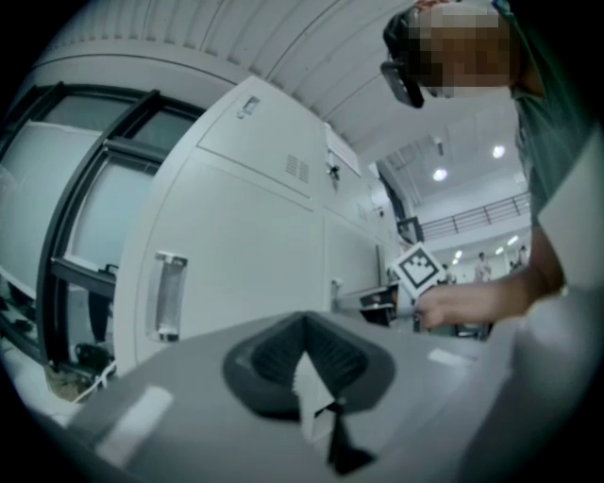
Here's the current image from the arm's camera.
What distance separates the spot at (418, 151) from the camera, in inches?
About 127.1 in.

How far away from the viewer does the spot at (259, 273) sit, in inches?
About 8.1 in.

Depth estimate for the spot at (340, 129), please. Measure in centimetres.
About 141.4 cm.

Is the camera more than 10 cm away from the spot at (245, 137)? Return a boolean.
True

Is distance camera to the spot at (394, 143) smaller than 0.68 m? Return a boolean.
False

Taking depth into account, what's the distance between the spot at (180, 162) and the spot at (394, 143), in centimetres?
About 182.0 cm.

